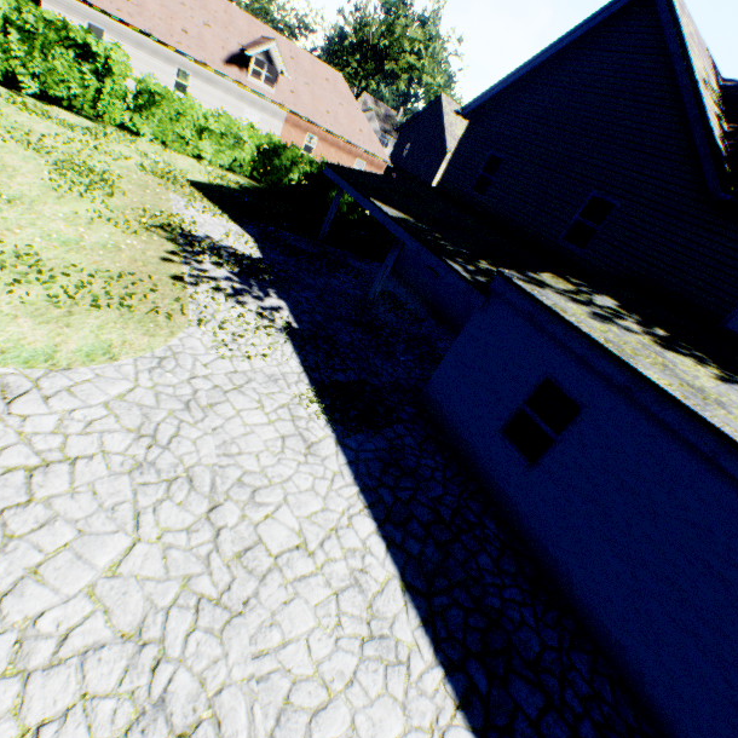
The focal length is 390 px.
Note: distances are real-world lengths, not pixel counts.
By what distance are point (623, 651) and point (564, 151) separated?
43.3ft

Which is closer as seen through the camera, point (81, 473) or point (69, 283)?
point (81, 473)

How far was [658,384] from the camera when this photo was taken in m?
5.30

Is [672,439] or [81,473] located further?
[672,439]

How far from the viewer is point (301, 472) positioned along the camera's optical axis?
587 cm

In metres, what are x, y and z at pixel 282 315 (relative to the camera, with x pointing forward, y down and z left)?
(9.70, -1.35, 2.16)

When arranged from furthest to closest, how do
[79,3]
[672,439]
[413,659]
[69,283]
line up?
[79,3], [69,283], [672,439], [413,659]

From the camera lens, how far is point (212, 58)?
2741cm

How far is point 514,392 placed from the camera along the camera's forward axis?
7.25 m

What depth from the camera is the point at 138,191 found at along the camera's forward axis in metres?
12.0

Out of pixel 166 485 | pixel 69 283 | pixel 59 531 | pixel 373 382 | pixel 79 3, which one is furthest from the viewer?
pixel 79 3

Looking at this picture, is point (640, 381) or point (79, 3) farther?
point (79, 3)

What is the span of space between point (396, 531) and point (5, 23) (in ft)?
67.6

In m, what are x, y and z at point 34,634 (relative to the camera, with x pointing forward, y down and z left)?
(3.24, 2.18, 2.75)

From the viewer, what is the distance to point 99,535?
402 centimetres

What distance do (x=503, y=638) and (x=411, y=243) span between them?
27.7 ft

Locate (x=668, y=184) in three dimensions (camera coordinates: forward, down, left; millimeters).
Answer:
(9847, -4766, -7731)

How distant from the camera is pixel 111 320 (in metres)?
6.74

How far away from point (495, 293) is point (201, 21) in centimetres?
3377

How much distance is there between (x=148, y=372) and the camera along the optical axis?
613 cm

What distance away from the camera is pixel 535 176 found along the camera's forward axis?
42.8ft

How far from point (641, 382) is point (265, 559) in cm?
561

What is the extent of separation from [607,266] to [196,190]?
47.3ft
